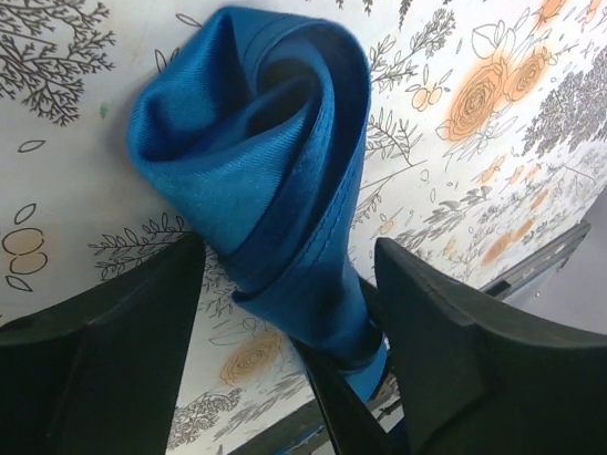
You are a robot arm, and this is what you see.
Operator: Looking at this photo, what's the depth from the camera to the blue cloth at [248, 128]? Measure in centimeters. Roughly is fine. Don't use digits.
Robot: Eleven centimetres
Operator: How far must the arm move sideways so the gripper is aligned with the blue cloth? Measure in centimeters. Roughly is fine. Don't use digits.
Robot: One centimetre to the left
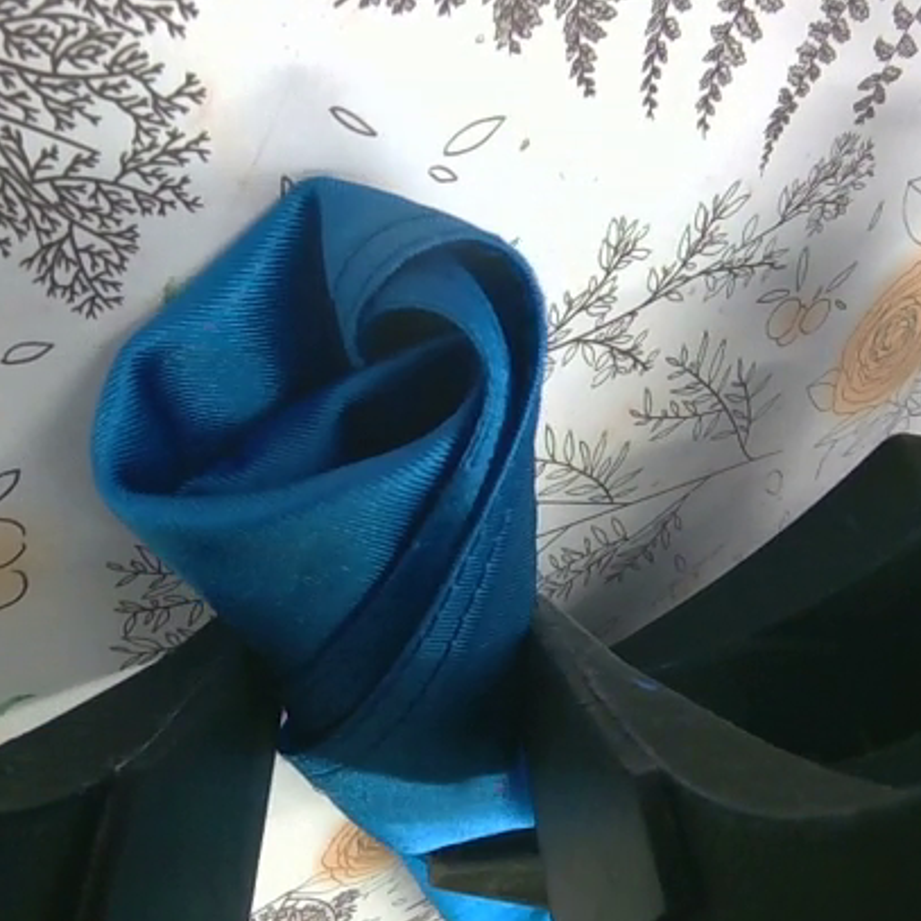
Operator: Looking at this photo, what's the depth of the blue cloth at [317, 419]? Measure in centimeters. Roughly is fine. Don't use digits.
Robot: Eleven centimetres
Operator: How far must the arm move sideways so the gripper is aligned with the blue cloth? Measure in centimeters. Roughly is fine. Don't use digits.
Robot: One centimetre to the left
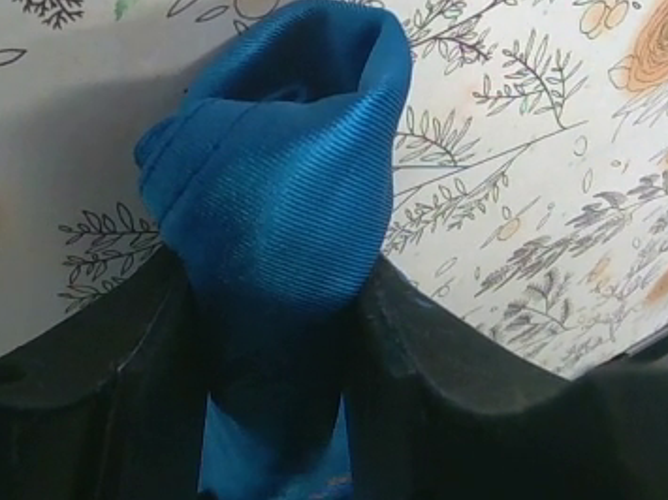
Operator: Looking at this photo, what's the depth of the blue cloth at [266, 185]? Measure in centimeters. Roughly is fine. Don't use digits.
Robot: Ten centimetres
